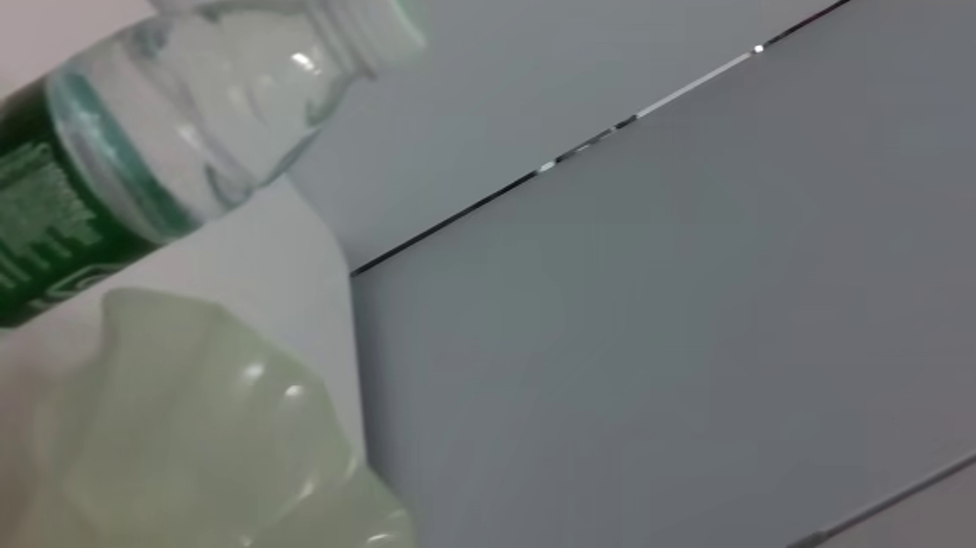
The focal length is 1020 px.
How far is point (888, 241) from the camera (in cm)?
56.3
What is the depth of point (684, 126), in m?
0.742
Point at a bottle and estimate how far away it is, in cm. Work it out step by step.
Location: (144, 137)
Edges: (130, 28), (228, 211)
Size in pixels = √((228 - 130)² + (211 - 28)²) = 208 px
True size ≈ 5.8 cm
Depth = focal length × true size / size in pixels = 1020 × 5.8 / 208 = 28.4 cm
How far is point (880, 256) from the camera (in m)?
0.556
